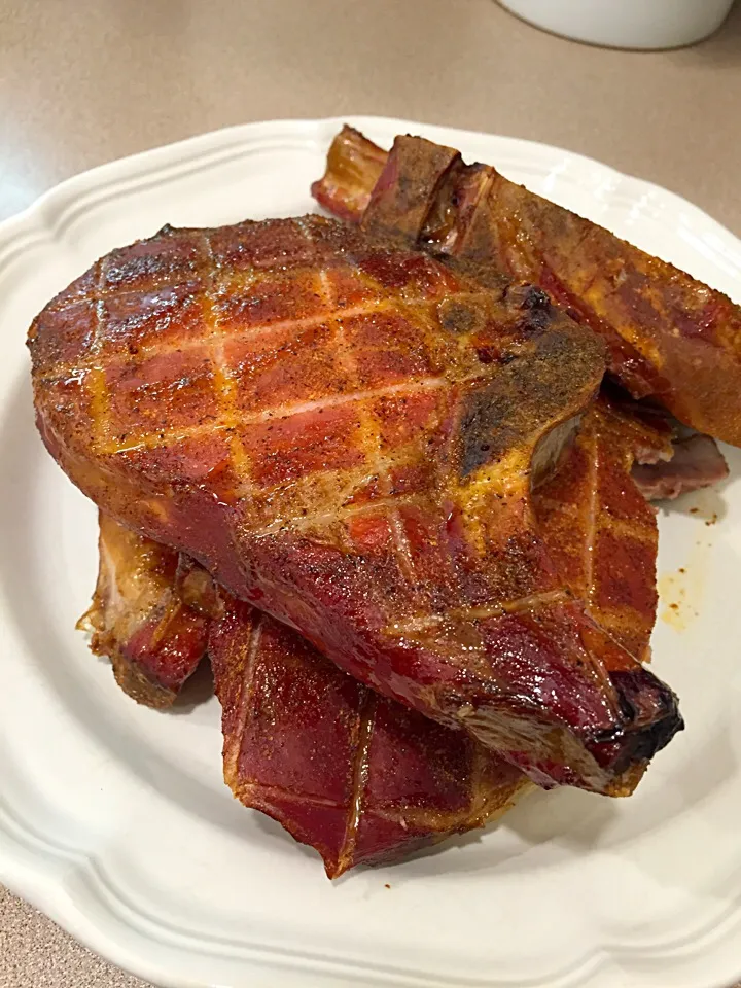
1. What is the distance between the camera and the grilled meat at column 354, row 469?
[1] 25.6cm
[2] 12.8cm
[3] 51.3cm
1
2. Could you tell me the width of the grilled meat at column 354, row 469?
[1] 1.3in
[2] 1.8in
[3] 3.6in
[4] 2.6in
3
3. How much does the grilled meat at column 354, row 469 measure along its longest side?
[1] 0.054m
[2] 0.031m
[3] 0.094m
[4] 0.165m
4
